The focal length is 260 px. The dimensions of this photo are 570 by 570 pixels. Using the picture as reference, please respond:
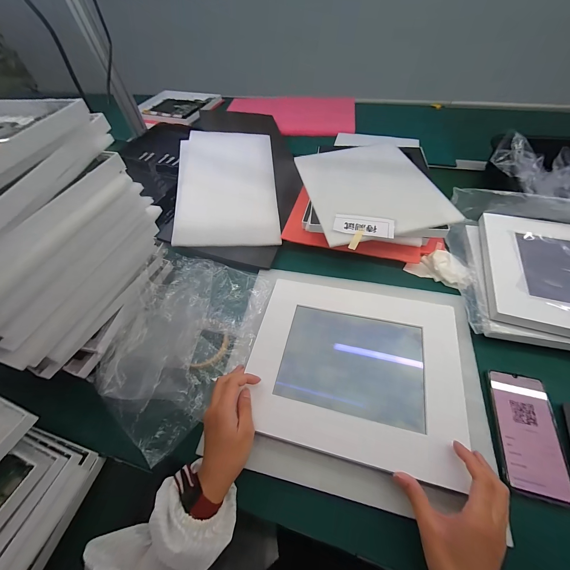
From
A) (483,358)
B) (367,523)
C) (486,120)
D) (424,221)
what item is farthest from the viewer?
(486,120)

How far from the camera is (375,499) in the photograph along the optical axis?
0.31 meters

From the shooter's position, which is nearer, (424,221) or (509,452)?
(509,452)

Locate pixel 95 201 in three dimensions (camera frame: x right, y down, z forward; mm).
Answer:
(-245, -108, 338)

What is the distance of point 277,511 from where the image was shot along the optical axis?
329 millimetres

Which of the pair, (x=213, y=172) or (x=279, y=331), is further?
(x=213, y=172)

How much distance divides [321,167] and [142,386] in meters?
0.56

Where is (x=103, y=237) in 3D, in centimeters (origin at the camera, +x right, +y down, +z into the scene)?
(-25.1, -6.6, 36.1)

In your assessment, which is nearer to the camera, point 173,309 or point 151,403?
point 151,403

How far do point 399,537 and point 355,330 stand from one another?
24.3 cm

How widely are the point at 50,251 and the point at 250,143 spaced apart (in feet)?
1.93

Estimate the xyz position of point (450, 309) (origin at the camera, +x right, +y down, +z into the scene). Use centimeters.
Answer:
(26.8, 3.9, 42.4)

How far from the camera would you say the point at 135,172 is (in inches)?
28.53

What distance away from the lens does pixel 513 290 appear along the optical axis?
1.343 feet

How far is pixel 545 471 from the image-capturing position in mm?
314

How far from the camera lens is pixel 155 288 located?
1.568 feet

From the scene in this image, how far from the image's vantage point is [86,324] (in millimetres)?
397

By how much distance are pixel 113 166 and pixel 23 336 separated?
0.23m

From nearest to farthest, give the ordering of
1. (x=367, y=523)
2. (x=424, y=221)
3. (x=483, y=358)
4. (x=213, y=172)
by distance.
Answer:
(x=367, y=523) < (x=483, y=358) < (x=424, y=221) < (x=213, y=172)

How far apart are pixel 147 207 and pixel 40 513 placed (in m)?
0.41

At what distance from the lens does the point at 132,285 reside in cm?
46.4

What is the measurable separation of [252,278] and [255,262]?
0.04 metres

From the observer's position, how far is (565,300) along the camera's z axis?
1.302 ft
